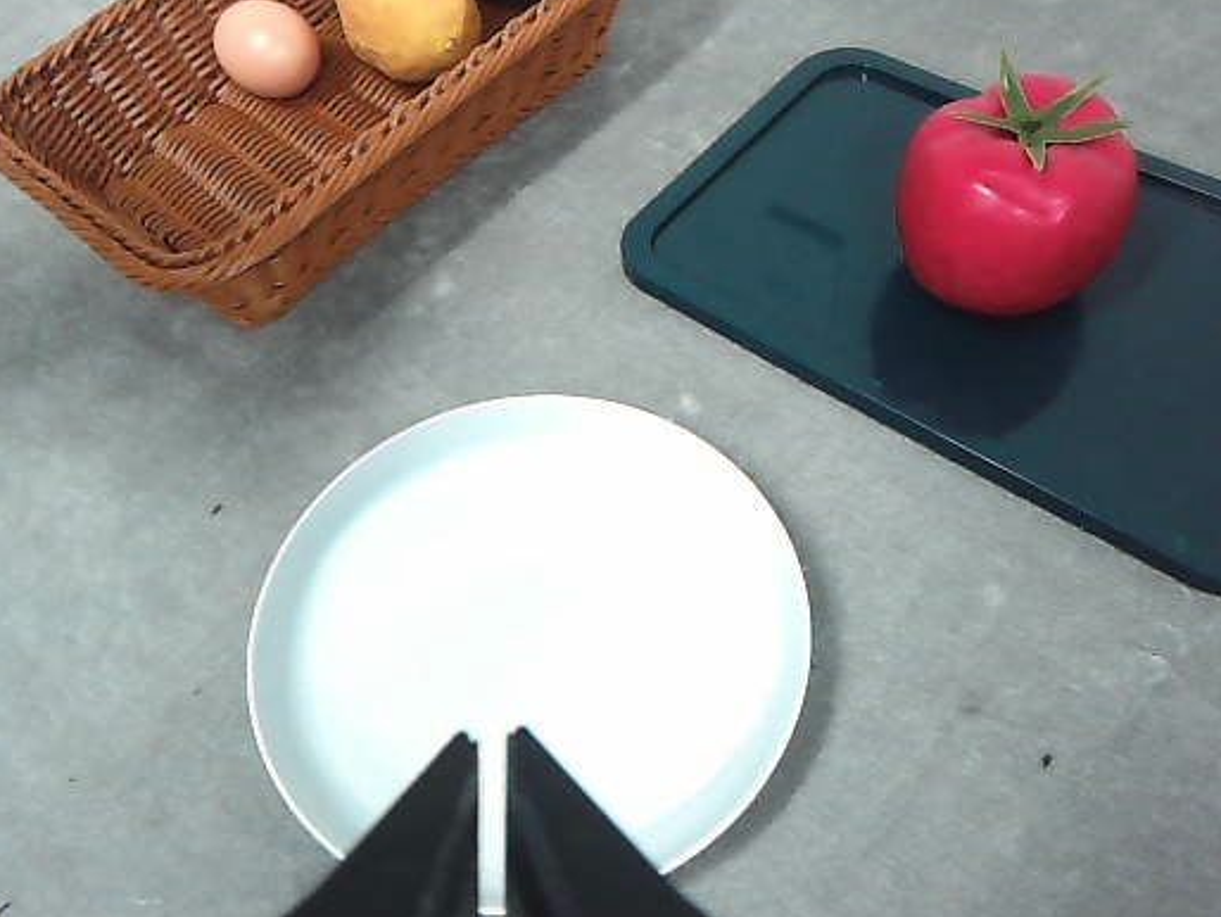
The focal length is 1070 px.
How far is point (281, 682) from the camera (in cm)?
36.5
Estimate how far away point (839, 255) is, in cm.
42.9
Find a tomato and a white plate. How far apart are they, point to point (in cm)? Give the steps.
Tomato: pixel (1020, 176), depth ≈ 35.1 cm
White plate: pixel (559, 568), depth ≈ 37.7 cm
Difference in the image plane ≈ 19.7 cm
Depth difference = 37.7 − 35.1 = 2.6 cm
Distance = √(difference in the image plane² + depth difference²) = √(19.7² + 2.6²) = 19.9 cm
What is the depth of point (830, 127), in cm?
46.8
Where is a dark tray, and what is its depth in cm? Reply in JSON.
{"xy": [1089, 405], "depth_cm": 37.2}
